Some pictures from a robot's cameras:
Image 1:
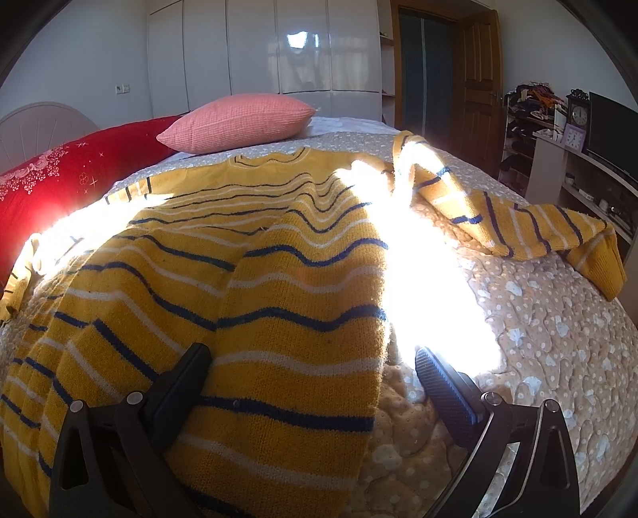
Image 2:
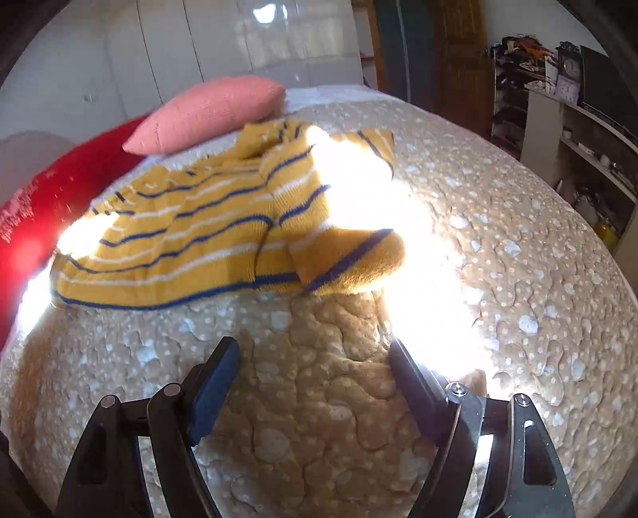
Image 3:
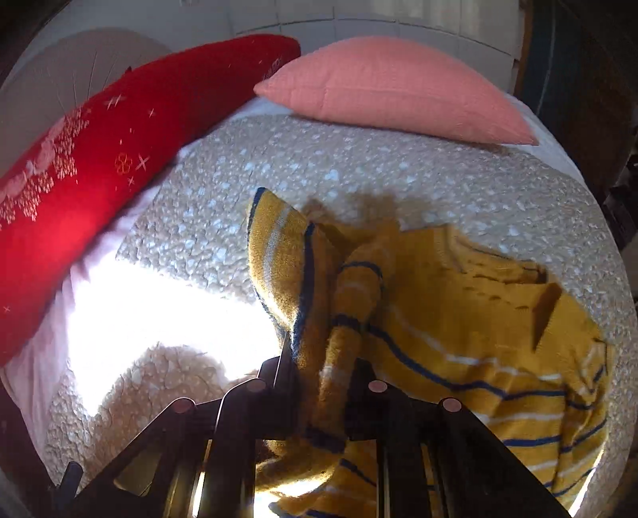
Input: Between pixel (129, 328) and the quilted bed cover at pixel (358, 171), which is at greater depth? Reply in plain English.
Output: Depth comparison of pixel (129, 328) and the quilted bed cover at pixel (358, 171): the farther is the quilted bed cover at pixel (358, 171).
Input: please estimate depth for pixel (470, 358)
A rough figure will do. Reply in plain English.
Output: The z-distance from the camera to pixel (470, 358) is 5in.
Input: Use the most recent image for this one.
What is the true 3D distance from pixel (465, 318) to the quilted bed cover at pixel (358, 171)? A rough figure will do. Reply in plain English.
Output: distance from pixel (465, 318) to the quilted bed cover at pixel (358, 171) is roughly 8in
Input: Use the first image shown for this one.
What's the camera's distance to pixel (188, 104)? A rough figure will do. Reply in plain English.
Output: Pixel (188, 104) sits 63in from the camera.
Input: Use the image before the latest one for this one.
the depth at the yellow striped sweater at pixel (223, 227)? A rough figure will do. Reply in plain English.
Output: The estimated depth of the yellow striped sweater at pixel (223, 227) from the camera is 6in.
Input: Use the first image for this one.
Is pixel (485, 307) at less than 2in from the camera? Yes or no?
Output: no
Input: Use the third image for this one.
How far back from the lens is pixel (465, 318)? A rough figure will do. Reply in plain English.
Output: Pixel (465, 318) sits 6in from the camera.
